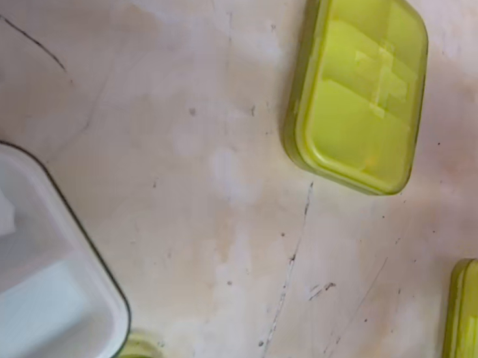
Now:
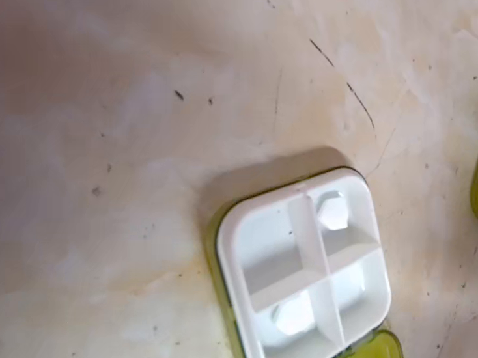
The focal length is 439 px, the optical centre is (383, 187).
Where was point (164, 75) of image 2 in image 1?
out of view
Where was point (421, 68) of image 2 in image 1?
out of view
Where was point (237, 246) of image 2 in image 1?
out of view
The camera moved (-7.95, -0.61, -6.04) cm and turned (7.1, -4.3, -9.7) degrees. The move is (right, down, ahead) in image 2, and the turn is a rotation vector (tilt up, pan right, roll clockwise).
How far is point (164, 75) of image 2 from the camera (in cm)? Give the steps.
Same point in image 1: out of view, so can't triangulate
Estimated depth ≈ 14.7 cm
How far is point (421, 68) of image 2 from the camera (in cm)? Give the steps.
Same point in image 1: out of view, so can't triangulate
Estimated depth ≈ 23.3 cm
